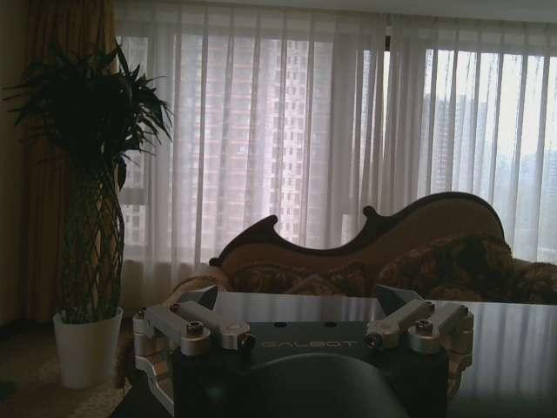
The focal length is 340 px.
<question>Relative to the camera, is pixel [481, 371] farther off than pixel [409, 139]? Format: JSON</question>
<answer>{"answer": false}</answer>
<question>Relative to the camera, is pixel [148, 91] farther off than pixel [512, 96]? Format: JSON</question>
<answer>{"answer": false}</answer>
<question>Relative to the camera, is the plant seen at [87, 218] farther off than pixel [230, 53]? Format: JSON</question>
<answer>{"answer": false}</answer>
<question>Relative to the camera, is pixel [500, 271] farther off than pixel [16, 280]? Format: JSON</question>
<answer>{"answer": false}</answer>
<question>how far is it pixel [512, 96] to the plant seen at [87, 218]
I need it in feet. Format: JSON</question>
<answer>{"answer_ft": 9.8}</answer>
